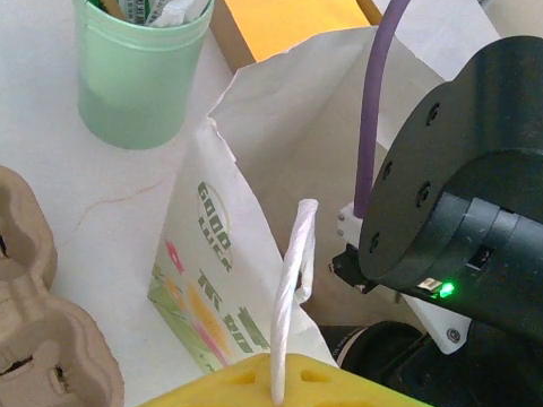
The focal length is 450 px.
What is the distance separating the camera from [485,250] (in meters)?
0.105

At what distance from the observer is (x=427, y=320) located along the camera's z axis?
0.190 meters

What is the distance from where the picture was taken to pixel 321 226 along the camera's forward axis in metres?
0.350

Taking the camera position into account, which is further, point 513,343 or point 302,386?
point 513,343

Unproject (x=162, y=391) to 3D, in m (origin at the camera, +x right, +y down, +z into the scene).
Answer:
(-0.087, 0.151, 0.352)

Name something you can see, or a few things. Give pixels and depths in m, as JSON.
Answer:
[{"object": "printed paper bag", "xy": [283, 122], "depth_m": 0.264}]

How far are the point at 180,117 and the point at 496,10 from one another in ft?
2.294

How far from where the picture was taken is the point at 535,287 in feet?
0.347

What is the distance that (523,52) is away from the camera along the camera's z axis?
9.8 centimetres

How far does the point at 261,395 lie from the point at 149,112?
358 mm

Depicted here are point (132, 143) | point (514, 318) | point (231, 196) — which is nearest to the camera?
point (514, 318)

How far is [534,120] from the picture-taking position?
0.086 metres

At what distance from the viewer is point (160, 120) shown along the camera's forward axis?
0.414 meters

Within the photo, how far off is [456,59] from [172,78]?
50.4cm

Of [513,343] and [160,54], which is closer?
[513,343]

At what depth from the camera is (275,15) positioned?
52.3 centimetres

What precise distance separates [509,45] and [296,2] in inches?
19.46

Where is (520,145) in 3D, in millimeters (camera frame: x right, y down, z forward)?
(47, -11, 83)
